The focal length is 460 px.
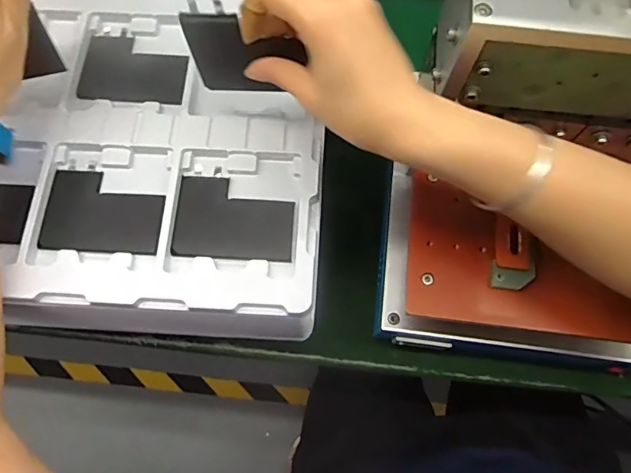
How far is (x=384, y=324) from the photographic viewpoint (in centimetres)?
39.2

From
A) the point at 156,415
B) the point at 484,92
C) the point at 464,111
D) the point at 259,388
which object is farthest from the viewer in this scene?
the point at 259,388

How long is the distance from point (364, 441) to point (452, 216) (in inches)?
14.99

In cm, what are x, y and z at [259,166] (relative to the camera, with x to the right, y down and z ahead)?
(-4.4, -5.5, 36.5)

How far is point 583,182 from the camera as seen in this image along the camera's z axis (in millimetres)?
266

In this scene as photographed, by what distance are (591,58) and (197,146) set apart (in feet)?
0.886

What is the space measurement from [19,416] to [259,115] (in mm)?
855

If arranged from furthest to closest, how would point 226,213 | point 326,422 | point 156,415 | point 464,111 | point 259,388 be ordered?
1. point 259,388
2. point 156,415
3. point 326,422
4. point 226,213
5. point 464,111

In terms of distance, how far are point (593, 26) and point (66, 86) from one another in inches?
14.80

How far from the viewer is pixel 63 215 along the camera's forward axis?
1.147ft

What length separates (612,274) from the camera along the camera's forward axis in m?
0.290

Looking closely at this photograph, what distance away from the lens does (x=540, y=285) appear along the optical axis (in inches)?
13.62

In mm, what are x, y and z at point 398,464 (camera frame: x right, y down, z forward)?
(106, 293, 599)

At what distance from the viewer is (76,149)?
14.45 inches

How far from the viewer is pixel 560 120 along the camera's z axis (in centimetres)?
34.8

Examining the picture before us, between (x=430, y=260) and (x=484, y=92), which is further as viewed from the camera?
(x=430, y=260)

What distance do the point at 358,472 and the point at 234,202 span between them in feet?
1.393

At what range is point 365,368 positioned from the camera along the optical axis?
444 millimetres

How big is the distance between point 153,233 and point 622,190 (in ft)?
0.987

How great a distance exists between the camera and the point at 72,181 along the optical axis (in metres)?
0.357

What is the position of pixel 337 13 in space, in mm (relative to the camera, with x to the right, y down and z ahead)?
(11, -116, 242)

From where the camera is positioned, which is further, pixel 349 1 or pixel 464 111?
pixel 464 111

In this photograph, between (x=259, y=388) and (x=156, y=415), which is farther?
(x=259, y=388)
